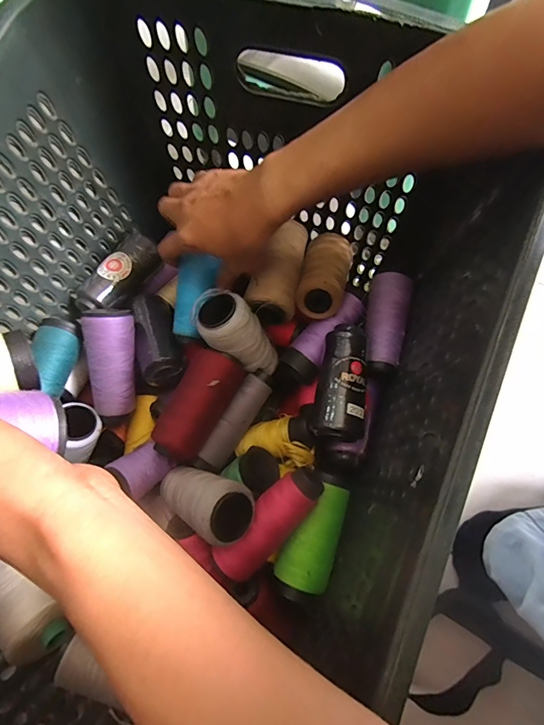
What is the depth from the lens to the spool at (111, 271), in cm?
46.0
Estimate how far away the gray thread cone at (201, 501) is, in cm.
37.3
